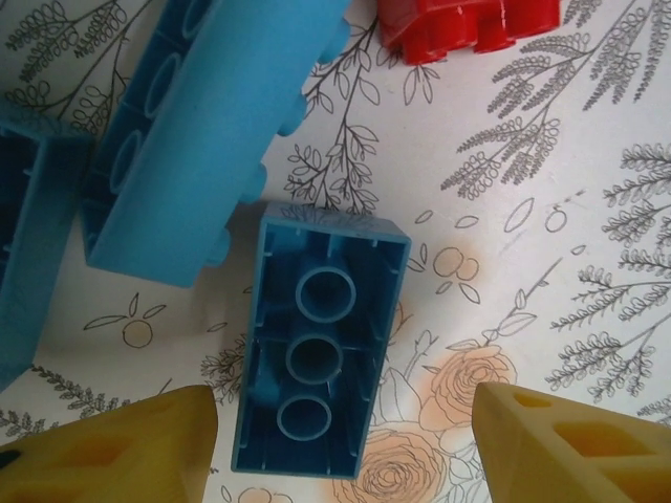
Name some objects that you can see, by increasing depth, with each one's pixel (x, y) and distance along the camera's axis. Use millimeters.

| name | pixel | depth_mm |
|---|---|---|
| blue toy brick | [215, 83] | 66 |
| blue toy brick | [43, 159] | 75 |
| red toy brick | [425, 31] | 79 |
| blue toy brick | [327, 285] | 97 |

